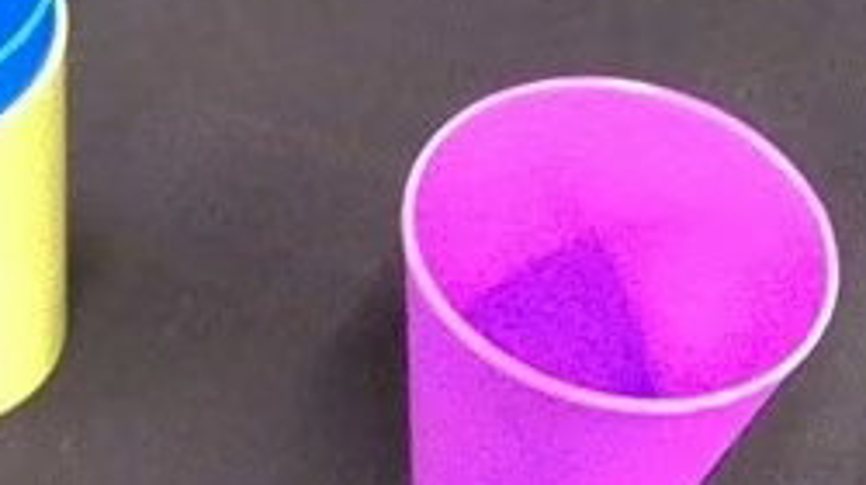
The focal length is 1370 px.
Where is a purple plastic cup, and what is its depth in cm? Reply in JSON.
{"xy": [621, 261], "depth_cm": 24.1}
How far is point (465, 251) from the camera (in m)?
0.23
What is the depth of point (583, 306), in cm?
25.1
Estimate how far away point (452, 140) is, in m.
0.21
